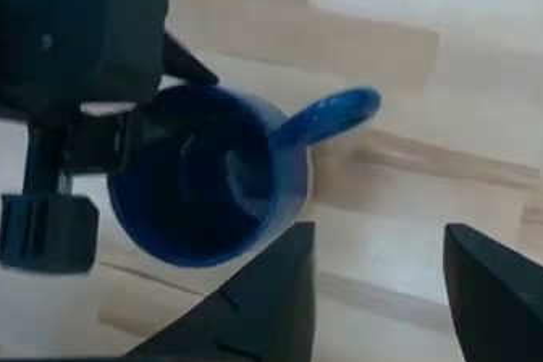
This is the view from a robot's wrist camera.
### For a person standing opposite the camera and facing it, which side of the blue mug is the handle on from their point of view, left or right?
Left.

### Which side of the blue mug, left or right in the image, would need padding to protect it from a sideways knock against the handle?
Right.

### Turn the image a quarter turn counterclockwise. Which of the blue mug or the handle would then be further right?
The blue mug.

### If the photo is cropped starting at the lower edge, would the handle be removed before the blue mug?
No.

